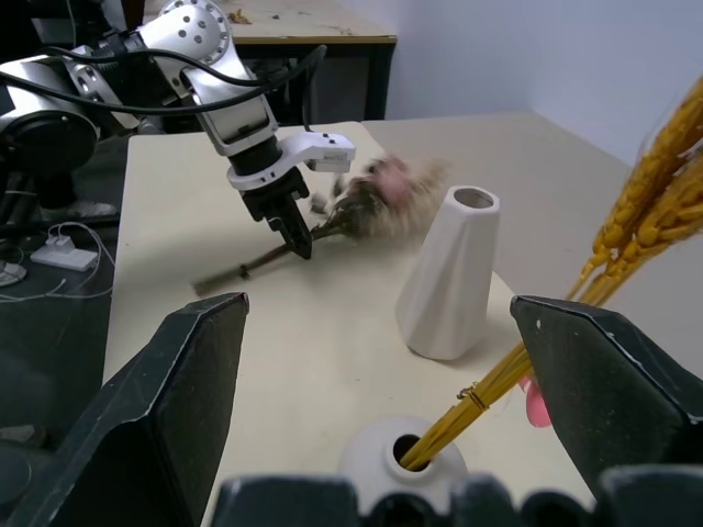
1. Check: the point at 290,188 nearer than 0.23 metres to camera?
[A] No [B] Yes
[A] No
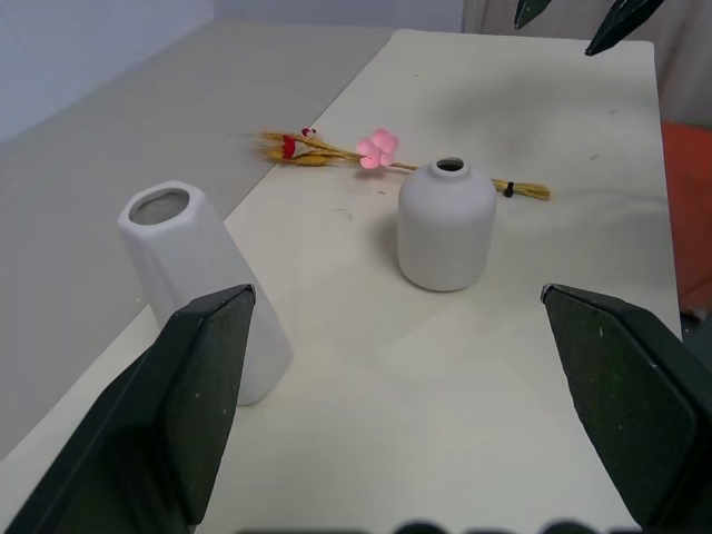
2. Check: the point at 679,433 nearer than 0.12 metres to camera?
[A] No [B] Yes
[B] Yes
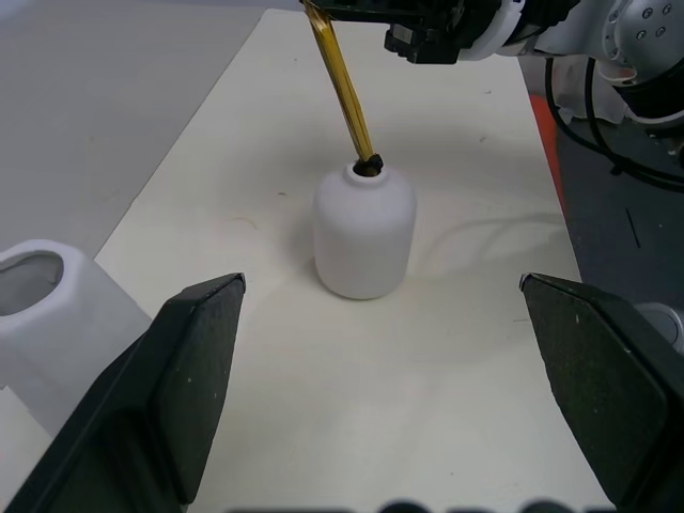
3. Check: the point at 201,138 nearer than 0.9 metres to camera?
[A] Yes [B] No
[A] Yes
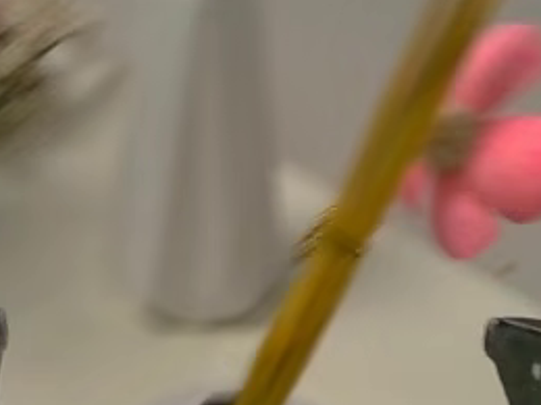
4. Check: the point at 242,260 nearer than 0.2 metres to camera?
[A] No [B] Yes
[A] No
